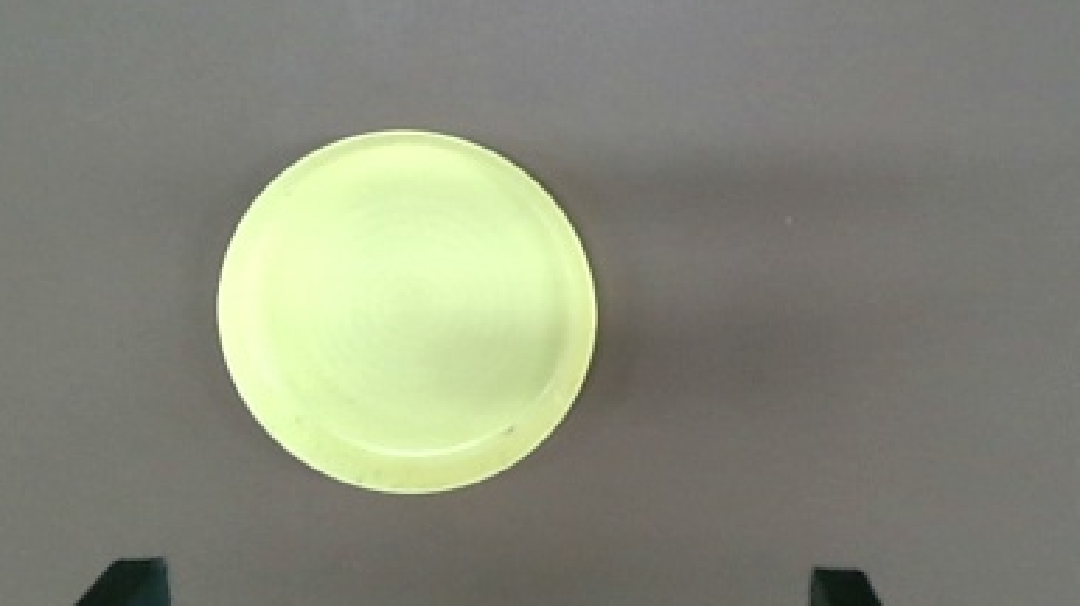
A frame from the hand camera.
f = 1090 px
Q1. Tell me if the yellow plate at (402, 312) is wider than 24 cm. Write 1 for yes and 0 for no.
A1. 0

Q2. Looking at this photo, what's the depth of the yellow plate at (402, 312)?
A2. Approximately 55.0 cm.

